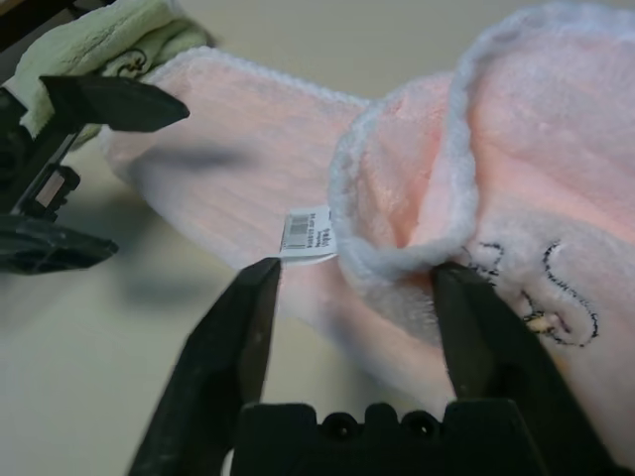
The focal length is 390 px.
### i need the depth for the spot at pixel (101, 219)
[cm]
27.8 cm

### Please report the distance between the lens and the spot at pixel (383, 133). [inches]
5.4 in

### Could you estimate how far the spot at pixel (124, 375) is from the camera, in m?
0.196 m

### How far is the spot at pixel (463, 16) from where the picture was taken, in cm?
27.8 cm

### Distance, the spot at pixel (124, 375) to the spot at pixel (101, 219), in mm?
128 mm

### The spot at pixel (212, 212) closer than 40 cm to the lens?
yep

